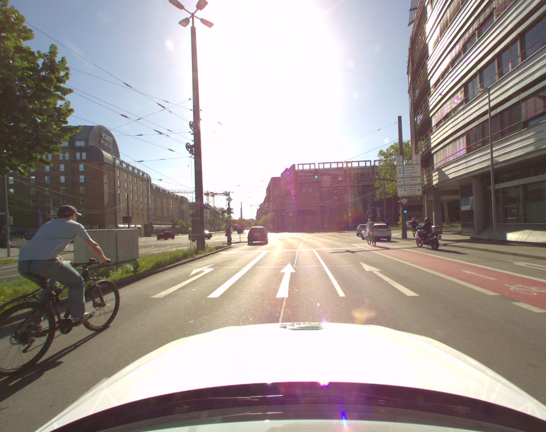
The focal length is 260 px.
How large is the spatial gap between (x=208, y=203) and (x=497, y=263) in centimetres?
4096

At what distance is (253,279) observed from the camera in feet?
24.5

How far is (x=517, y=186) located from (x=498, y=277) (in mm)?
11908

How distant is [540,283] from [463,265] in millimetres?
2732

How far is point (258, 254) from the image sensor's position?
14.1 metres

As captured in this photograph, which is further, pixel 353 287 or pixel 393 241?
pixel 393 241

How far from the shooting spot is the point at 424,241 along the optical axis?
1404 cm

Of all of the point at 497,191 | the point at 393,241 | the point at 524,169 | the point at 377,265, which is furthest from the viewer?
the point at 393,241

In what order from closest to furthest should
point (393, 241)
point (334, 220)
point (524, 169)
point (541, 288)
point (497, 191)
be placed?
point (541, 288) → point (524, 169) → point (497, 191) → point (393, 241) → point (334, 220)

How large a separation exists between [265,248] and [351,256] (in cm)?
709

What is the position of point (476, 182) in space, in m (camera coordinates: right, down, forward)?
(13.60, -2.23, 16.21)

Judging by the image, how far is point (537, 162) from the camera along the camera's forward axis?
12.5 m

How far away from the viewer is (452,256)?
10.3 metres

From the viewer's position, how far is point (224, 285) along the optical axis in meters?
6.79

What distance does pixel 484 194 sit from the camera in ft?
52.6

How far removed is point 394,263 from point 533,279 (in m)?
3.95

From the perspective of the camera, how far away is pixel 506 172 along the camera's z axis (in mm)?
14588

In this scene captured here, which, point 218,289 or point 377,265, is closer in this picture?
point 218,289

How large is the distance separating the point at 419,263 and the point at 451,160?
13.9 meters

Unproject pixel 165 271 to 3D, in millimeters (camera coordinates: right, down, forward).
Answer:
(-3747, 1933, 9537)

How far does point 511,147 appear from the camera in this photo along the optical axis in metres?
12.6

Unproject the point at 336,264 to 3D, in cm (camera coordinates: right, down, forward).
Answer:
(245, 183, 975)

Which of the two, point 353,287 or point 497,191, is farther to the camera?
point 497,191
